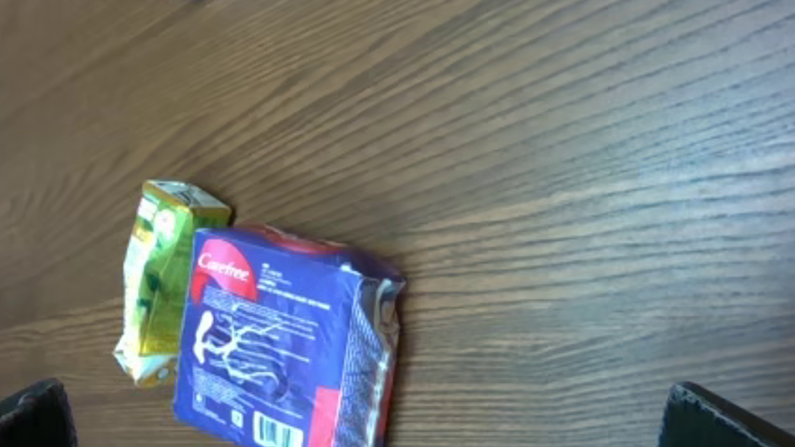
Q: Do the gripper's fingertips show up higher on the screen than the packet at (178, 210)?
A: no
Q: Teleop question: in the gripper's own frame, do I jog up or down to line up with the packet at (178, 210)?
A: down
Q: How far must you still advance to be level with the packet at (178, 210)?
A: 28.6 centimetres
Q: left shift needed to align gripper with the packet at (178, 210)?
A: yes
